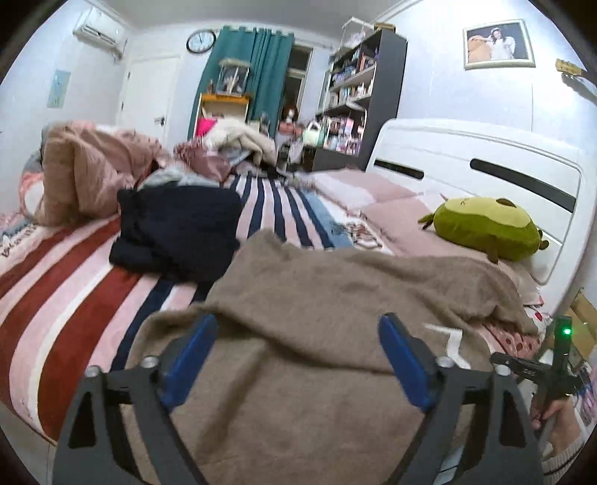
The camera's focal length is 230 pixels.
**Question:** How far is the surface at (356, 324) located from the green plush toy at pixel (489, 228), in mm? Don't guess: give "can't see it" if it isn't shown.
**Answer:** 469 mm

**Question:** So how far away from us is the surface at (184, 198) in this picture, in mm?
**Answer:** 411 mm

**Question:** Which is further off, the surface at (490, 262) or the white headboard at pixel (478, 157)? Don't guess: give "can't see it" if it isn't shown.
**Answer:** the white headboard at pixel (478, 157)

**Question:** Locate the dark navy garment with one point. Don't guess: give "can't see it" if it isn't shown.
**Answer:** (179, 228)

